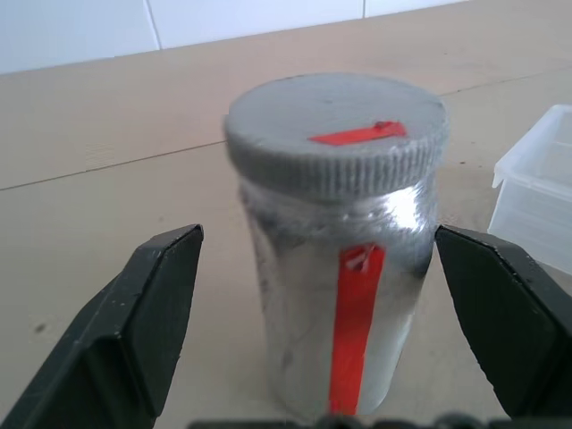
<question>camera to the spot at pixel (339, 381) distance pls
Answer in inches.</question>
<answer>4.2 in</answer>
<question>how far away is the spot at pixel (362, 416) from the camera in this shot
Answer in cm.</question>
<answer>12.1 cm</answer>
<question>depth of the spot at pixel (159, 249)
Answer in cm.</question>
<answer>7.7 cm</answer>
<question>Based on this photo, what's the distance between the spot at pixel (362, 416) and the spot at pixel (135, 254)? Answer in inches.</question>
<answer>3.8 in</answer>
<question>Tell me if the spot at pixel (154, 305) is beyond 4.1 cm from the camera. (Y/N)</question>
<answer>Y</answer>
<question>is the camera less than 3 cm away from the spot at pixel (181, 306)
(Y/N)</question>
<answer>N</answer>
